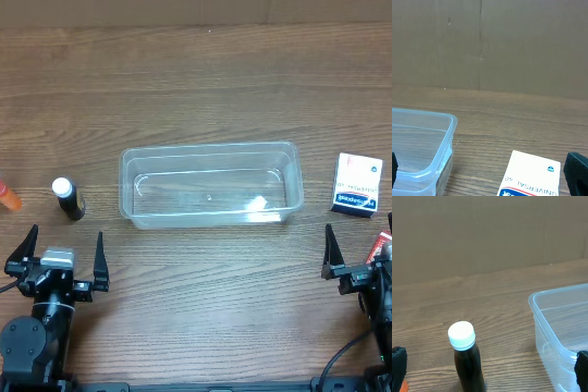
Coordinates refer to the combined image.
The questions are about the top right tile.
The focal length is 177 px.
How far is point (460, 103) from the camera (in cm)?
54.9
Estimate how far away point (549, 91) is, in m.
0.603
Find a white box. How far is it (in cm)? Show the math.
Position in the image: (531, 175)
Endpoints: (505, 173), (559, 176)
Span in the image = sqrt((559 - 505)^2 + (176 - 173)^2) = 54 px
Real span ≈ 8.1 cm
Depth = focal length * real span / span in the image = 177 * 8.1 / 54 = 26.6 cm
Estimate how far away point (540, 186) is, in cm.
24.8
